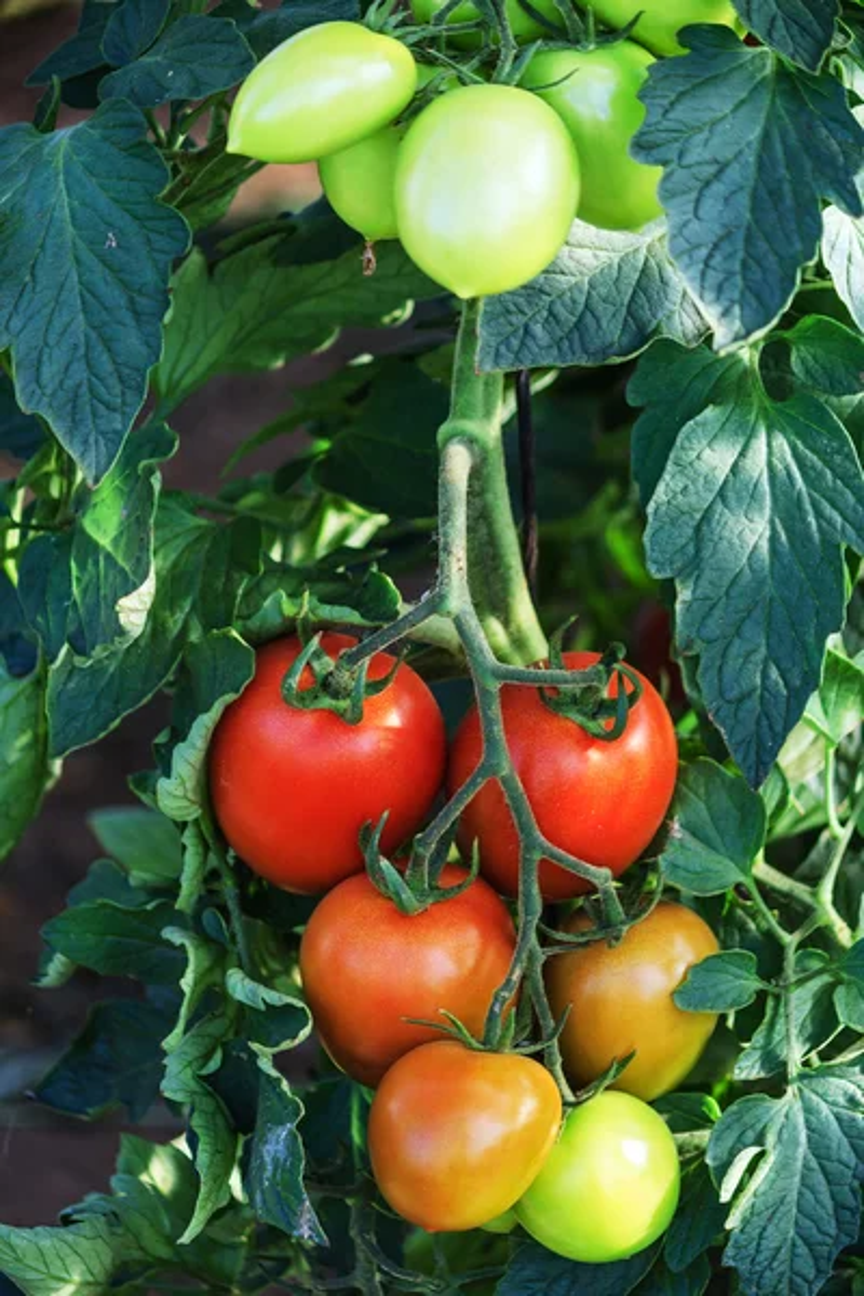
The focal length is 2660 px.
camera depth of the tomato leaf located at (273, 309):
96.2 cm.
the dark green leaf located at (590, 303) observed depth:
74.2 cm.
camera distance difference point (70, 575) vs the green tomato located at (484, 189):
16.5 cm.
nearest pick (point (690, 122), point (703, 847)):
Point (690, 122).
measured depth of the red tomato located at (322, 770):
76.8 cm.
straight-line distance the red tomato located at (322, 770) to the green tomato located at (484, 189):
18.6 cm.
